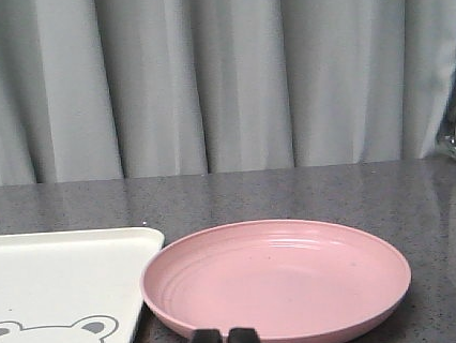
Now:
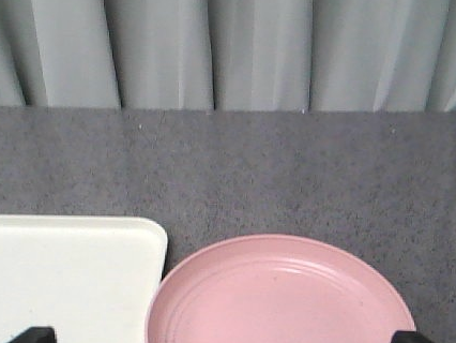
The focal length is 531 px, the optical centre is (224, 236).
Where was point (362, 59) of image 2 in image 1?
[336, 117]
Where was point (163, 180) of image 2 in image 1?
[161, 213]
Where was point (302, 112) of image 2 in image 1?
[288, 168]
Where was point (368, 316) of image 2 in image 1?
[361, 267]
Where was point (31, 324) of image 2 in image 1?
[30, 301]
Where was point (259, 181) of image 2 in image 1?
[251, 207]
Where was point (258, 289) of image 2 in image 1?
[252, 263]
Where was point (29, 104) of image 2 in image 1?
[40, 182]
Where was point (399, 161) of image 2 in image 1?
[382, 187]
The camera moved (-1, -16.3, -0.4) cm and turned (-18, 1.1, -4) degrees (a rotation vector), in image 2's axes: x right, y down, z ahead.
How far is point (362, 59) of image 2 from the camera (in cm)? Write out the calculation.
Match in image 1: (336, 117)
Lens distortion: small
Corrected for the turn = (336, 117) rotated by (18, -1.1, 4) degrees = (355, -68)
Disparity in y = -68 - 59 = -127 px
Pixels from centre = -68 - 236 = -304 px
Depth = (focal length * move down - pixels from centre * move ahead) / disparity = (531 * (-16.3) - (-304) * (-0.4)) / (-127) = (-8655.3 - 121.6) / (-127) = -8776.9 / (-127) = 69.1 cm
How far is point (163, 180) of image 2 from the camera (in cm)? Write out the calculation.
Match in image 1: (161, 213)
Lens distortion: small
Corrected for the turn = (161, 213) rotated by (18, -1.1, 4) degrees = (154, 32)
Disparity in y = 32 - 180 = -148 px
Pixels from centre = 32 - 236 = -204 px
Depth = (focal length * move down - pixels from centre * move ahead) / disparity = (531 * (-16.3) - (-204) * (-0.4)) / (-148) = (-8655.3 - 81.6) / (-148) = -8736.9 / (-148) = 59.0 cm
